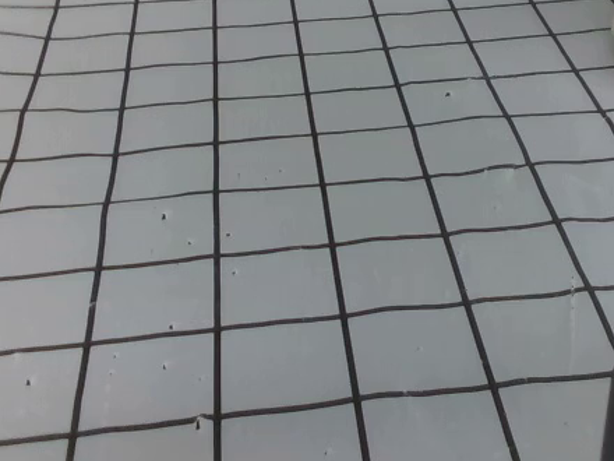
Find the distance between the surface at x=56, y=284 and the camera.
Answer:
Depth: 35.8 centimeters.
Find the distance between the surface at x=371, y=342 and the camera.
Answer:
Depth: 32.3 centimeters.
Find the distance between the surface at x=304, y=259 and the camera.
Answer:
Depth: 36.0 centimeters.
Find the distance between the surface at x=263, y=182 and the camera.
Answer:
Depth: 40.1 centimeters.
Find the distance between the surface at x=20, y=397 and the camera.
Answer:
Depth: 31.5 centimeters.
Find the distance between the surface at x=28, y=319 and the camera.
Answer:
Depth: 34.4 centimeters.
